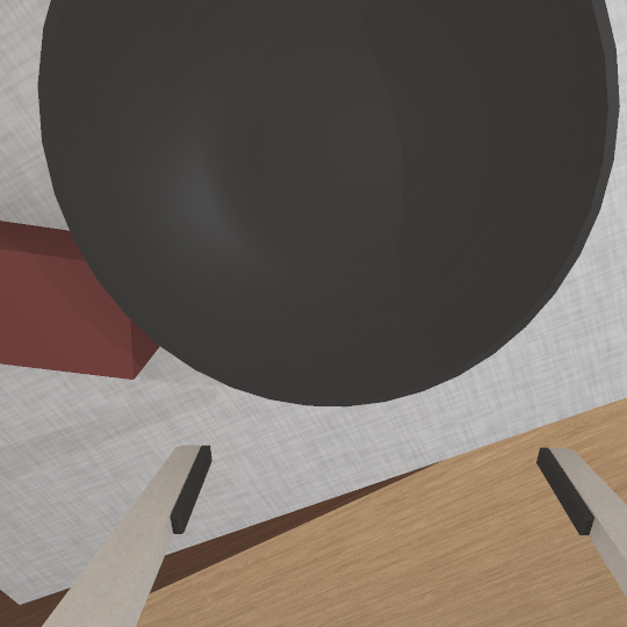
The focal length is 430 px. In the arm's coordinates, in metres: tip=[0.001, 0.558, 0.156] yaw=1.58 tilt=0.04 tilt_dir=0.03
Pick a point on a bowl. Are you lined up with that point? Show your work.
Bowl: at (330, 177)
Going straight down, the gripper lands at: (362, 332)
Error right in the picture ≈ -0.014 m
Error up in the picture ≈ 0.057 m
Picture right, in the arm's axes = (cos(yaw), sin(yaw)) = (cos(1.58), sin(1.58)) = (-0.009, 1.000)
Picture up, in the arm's axes = (-sin(yaw), cos(yaw)) = (-1.000, -0.009)
Move = error right × picture right + error up × picture up = -0.014 × (-0.009, 1.000) + 0.057 × (-1.000, -0.009) = (-0.057, -0.015) m
Target = tip + move = (0.001, 0.558) + (-0.057, -0.015) = (-0.056, 0.543) m
Distance to move = √((-0.057)² + (-0.015)²) = 0.059 m
Lined up (within 0.02 m)? 0.059 ≥ 0.02, so no
